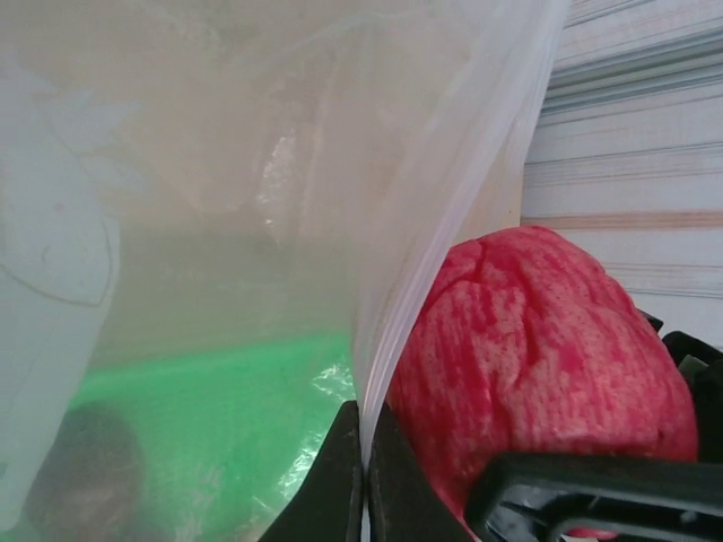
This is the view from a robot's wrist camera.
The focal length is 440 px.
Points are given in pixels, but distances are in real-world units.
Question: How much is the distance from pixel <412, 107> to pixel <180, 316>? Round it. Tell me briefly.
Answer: ~32 centimeters

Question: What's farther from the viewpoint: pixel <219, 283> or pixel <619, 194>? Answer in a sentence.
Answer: The farther one is pixel <619, 194>.

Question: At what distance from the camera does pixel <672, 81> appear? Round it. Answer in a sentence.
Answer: The depth is 71 centimeters.

